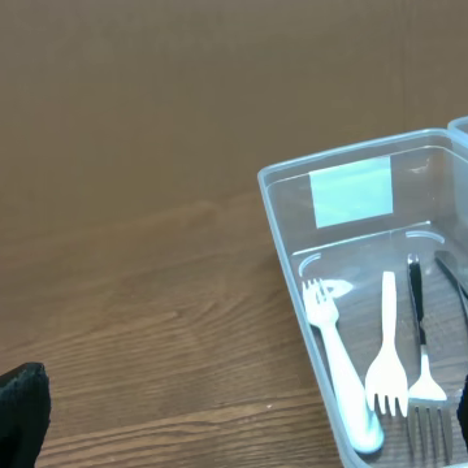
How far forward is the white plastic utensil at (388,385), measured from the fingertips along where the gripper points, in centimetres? 13.5 centimetres ahead.
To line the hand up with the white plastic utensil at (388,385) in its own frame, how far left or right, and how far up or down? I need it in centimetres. Move the gripper 8.7 centimetres to the right and 13.9 centimetres down.
